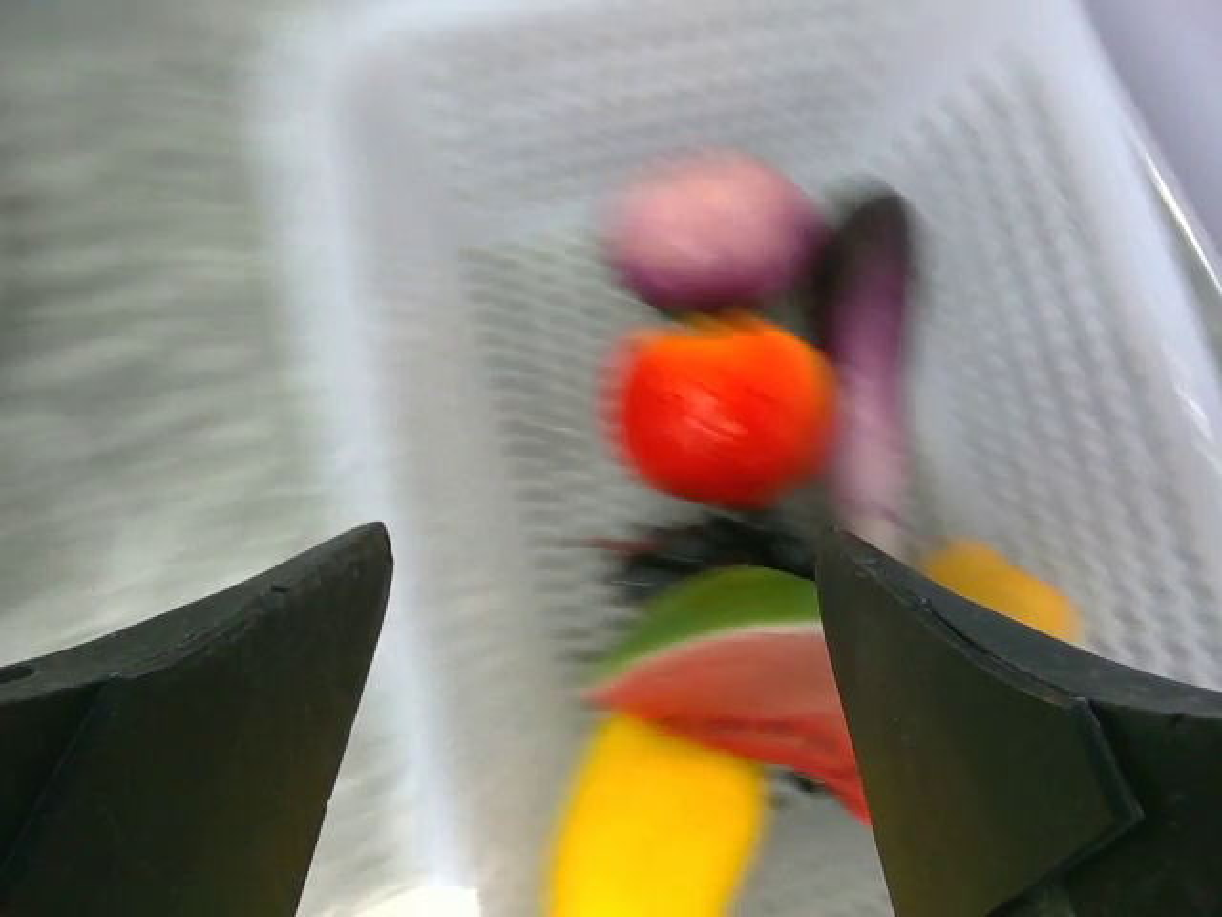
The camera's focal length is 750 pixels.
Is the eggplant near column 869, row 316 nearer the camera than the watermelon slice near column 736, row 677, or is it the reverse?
The watermelon slice
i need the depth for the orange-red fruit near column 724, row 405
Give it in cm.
25.5 centimetres
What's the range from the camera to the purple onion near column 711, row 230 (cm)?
26.9 centimetres
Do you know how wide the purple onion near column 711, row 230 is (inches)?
2.3 inches
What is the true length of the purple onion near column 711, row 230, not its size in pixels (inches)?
3.3 inches
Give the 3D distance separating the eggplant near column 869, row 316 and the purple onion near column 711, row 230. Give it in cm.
6.9 centimetres
